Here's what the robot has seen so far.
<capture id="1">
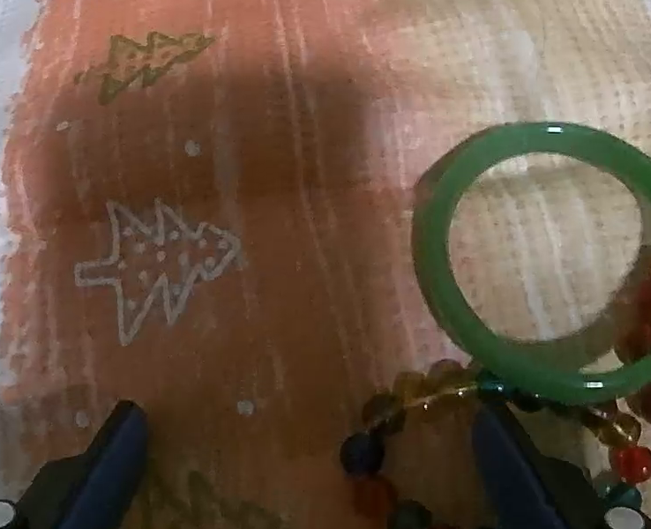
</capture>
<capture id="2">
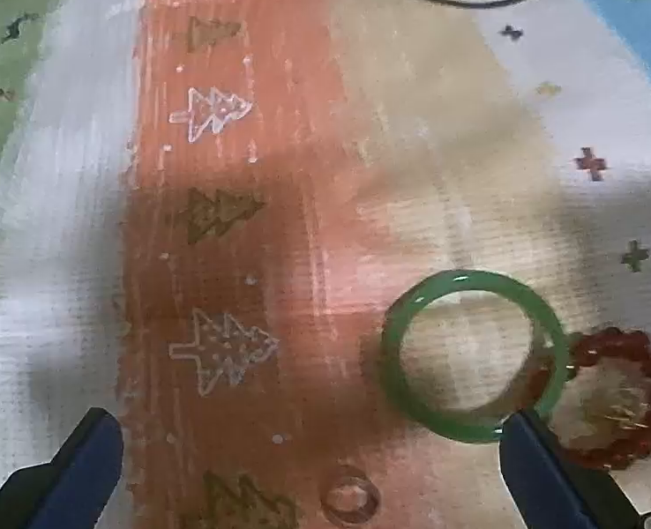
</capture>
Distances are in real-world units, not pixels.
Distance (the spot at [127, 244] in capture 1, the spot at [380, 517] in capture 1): 3 inches.
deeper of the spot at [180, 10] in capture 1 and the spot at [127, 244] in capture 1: The spot at [180, 10] in capture 1.
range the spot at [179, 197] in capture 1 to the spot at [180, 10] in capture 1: 3 inches.
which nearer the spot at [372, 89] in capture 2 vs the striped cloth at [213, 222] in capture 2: The striped cloth at [213, 222] in capture 2.
